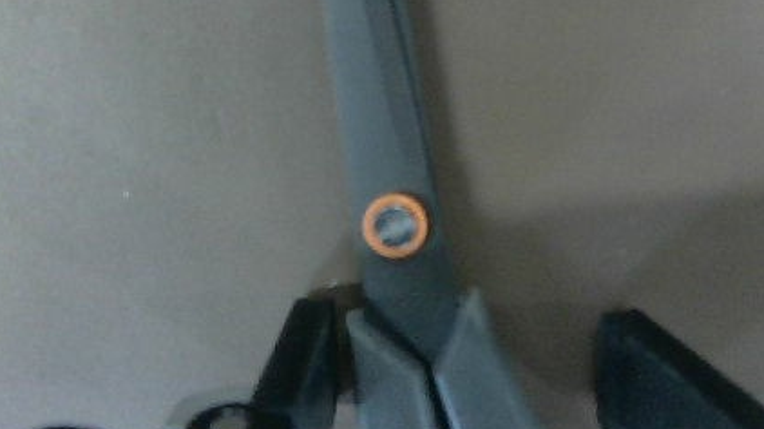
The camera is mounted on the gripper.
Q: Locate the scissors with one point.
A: column 379, row 125
